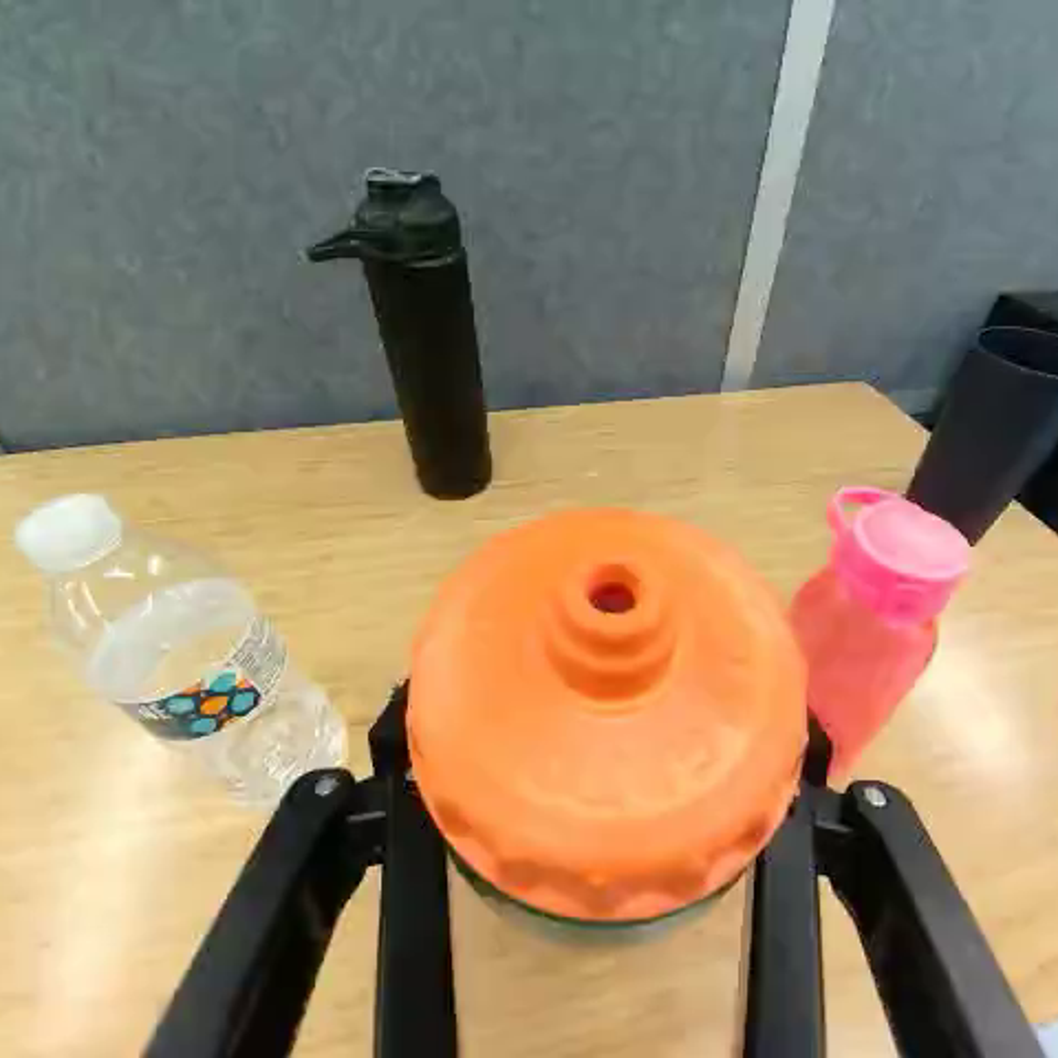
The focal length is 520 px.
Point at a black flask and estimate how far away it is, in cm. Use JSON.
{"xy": [406, 232], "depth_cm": 34.4}
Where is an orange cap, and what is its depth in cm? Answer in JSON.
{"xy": [607, 693], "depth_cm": 7.6}
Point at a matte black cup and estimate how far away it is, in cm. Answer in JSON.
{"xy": [1017, 391], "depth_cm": 35.7}
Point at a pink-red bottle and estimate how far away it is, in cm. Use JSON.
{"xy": [867, 611], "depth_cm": 21.5}
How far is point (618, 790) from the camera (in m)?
0.072
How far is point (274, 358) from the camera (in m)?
0.558
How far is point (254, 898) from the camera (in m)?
0.094
